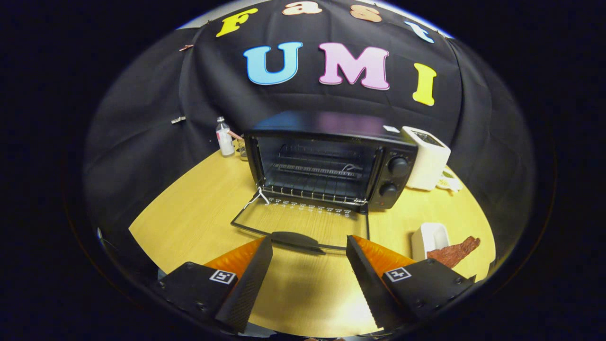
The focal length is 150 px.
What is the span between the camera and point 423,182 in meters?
0.37

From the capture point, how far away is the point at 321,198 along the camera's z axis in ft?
1.10

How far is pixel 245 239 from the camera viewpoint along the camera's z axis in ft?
0.91

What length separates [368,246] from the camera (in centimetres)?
11.2

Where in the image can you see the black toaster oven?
[332,161]

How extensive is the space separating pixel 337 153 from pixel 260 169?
245mm

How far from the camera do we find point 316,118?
35.0cm

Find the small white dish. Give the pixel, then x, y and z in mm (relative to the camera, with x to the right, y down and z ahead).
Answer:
(428, 239), at (239, 141, 210)

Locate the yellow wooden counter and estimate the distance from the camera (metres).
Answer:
[190,222], 0.308 metres

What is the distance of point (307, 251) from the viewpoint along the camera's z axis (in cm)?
25.2

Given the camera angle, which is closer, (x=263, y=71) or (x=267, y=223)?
(x=267, y=223)

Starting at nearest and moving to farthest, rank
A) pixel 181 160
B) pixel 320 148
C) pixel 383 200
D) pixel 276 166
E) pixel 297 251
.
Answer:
pixel 297 251 → pixel 383 200 → pixel 276 166 → pixel 320 148 → pixel 181 160

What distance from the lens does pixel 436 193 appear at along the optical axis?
36.9 cm

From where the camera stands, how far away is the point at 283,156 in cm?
43.8

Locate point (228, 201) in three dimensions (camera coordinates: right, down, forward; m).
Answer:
(-0.214, 0.075, 0.379)

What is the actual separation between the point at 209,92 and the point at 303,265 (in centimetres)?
99.3

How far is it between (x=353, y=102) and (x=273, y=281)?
2.762 ft

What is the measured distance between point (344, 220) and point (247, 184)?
29.7cm

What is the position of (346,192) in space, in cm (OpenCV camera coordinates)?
(9.5, 4.2, 36.6)
